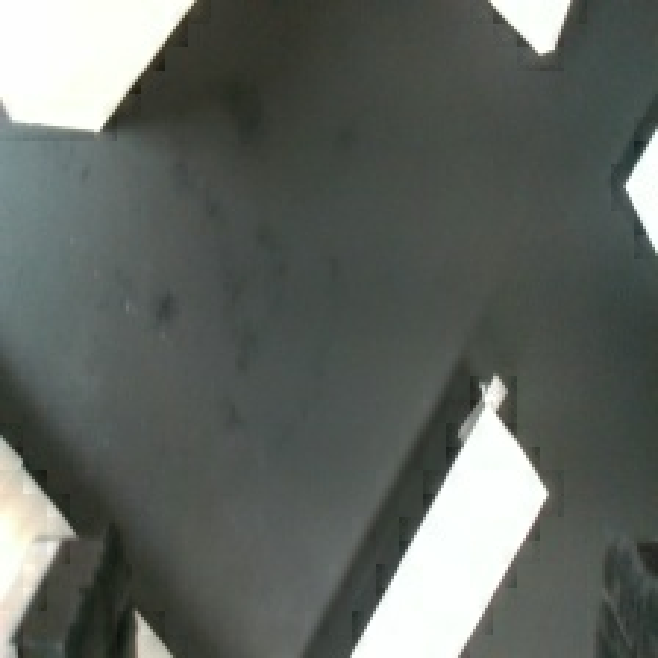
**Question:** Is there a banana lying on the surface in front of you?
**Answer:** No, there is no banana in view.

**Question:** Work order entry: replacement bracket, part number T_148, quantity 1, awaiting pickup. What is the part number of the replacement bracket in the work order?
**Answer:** The part number is T_148.

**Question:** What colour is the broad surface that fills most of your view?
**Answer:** It is dark grey.

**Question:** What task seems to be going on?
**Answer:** Unclear from this view

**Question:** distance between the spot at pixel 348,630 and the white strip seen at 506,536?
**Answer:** Around 3.2 inches, point to point.

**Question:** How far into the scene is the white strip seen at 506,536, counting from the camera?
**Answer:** 7.6 inches.

